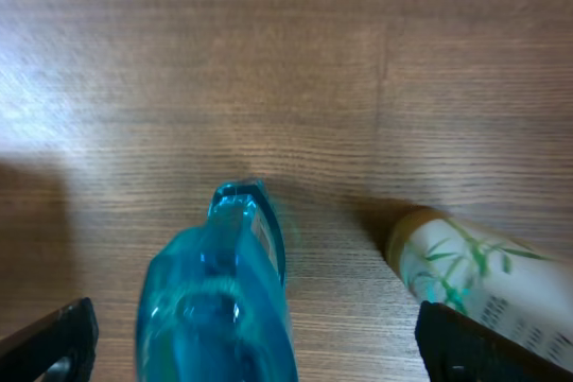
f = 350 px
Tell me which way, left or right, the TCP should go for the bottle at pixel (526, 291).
Hmm, right.
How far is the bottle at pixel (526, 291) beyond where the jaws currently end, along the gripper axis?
Something like 0.6in.
